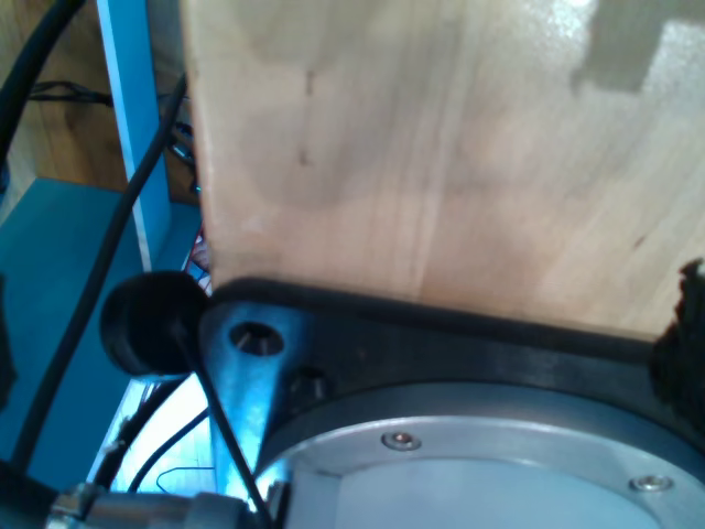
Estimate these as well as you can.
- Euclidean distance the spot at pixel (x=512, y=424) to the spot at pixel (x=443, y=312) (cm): 2.7
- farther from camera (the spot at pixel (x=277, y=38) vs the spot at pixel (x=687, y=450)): spot at pixel (x=687, y=450)
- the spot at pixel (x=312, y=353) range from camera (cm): 14.6
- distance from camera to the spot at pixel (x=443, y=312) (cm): 13.7
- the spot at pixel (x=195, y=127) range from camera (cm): 11.3
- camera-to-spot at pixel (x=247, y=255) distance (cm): 13.3
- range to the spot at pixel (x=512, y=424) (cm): 13.8
